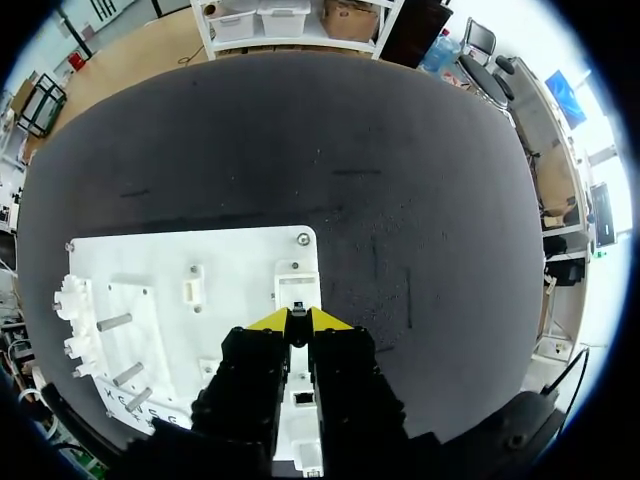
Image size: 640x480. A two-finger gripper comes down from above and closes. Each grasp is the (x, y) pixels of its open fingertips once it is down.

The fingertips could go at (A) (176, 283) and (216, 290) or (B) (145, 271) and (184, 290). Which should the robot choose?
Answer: A

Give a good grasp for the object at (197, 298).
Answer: [[177, 289], [215, 291]]

